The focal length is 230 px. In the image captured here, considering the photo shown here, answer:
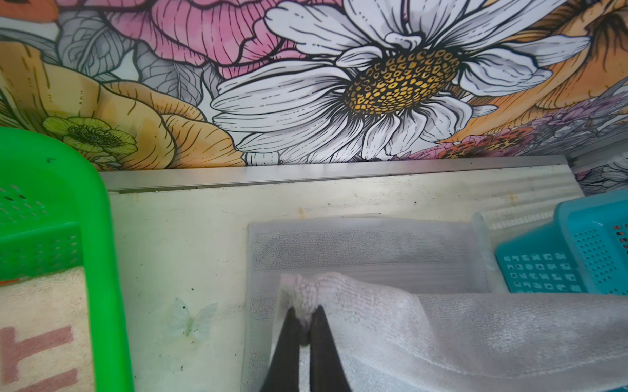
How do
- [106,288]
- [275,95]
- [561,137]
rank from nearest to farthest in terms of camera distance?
[106,288]
[275,95]
[561,137]

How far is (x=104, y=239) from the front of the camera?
139 millimetres

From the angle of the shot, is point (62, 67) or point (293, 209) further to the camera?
point (293, 209)

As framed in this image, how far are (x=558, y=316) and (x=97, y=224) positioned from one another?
0.342 m

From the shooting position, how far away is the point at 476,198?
378mm

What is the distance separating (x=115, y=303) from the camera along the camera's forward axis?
0.131 metres

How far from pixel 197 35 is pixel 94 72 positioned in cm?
8.0

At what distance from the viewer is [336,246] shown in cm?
28.5

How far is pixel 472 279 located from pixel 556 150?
0.390m

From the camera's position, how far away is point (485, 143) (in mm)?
384

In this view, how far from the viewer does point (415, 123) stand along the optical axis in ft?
0.935

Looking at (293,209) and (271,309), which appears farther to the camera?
(293,209)

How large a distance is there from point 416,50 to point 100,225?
0.839 feet

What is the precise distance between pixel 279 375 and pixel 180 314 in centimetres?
20.3

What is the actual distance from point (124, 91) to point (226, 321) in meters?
0.207

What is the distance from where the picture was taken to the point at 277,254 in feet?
0.854

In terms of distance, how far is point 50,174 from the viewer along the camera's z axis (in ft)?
0.480

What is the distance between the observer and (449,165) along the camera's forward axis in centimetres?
40.7

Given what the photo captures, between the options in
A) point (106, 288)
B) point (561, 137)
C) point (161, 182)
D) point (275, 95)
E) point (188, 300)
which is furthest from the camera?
point (561, 137)

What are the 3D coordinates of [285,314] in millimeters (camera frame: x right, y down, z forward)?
(-13, 47, 98)

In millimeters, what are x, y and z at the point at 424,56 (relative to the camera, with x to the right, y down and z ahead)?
(91, -109, 191)

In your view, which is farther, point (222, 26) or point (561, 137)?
point (561, 137)

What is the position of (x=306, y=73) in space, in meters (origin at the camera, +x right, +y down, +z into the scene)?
(-0.007, -0.093, 0.184)
